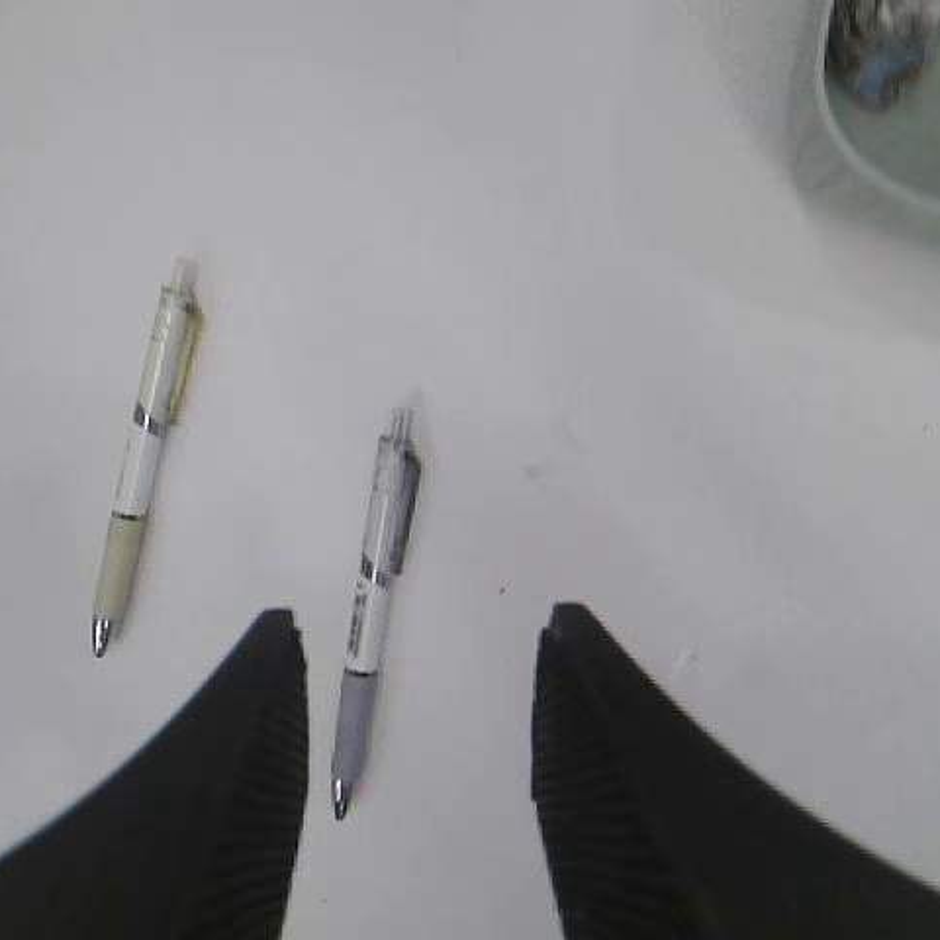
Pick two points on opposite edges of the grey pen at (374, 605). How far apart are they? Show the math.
Physical span ~ 14.8 cm
Edges: (339, 819), (407, 409)
Span in the image = sqrt((407 - 339)**2 + (819 - 409)**2) = 416 px
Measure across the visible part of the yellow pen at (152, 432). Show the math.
Physical span ~ 14.6 cm
Edges: (104, 652), (189, 265)
Span in the image = sqrt((189 - 104)**2 + (652 - 265)**2) = 396 px
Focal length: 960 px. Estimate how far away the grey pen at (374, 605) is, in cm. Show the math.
Depth = focal length * physical span / span in the image = 960 * 14.8 / 416 = 34.2 cm
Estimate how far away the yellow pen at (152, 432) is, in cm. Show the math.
Depth = focal length * physical span / span in the image = 960 * 14.6 / 396 = 35.4 cm
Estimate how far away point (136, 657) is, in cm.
36.0
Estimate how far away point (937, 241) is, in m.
0.307
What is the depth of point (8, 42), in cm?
35.7
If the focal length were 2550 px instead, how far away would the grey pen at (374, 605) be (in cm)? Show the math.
Depth = focal length * physical span / span in the image = 2550 * 14.8 / 416 = 90.7 cm
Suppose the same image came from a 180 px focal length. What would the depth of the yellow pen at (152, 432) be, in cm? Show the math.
Depth = focal length * physical span / span in the image = 180 * 14.6 / 396 = 6.6 cm
